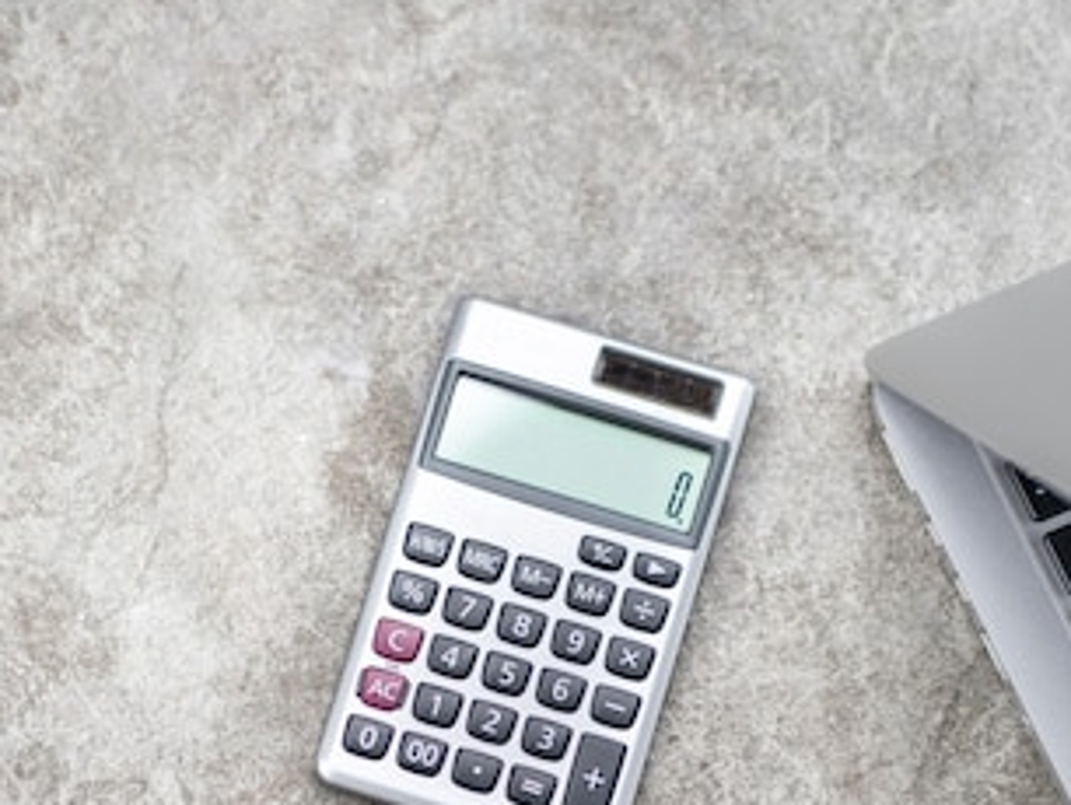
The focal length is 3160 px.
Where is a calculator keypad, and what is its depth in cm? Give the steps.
Location: (512, 666)
Endpoints: (351, 708), (666, 624)
Size in pixels = √((666 − 351)² + (708 − 624)²) = 326 px
Actual size ≈ 7.8 cm
Distance = focal length × actual size / size in pixels = 3160 × 7.8 / 326 = 75.6 cm
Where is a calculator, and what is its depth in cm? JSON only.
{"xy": [537, 582], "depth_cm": 75.8}
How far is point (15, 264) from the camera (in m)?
0.775
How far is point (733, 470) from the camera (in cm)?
77.1
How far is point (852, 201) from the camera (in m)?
0.779
